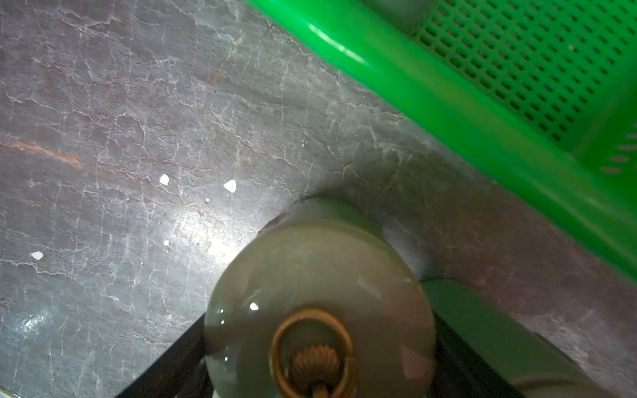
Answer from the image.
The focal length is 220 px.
what depth is the surface at (555, 51) at Answer: Roughly 144 mm
The surface at (74, 349) is further than the surface at (204, 28) by how much? Answer: Roughly 23 mm
What's the camera's distance to the surface at (222, 206)? Answer: Roughly 163 mm
Straight-line distance, the surface at (547, 123) to the surface at (125, 289)? Answer: Roughly 319 mm
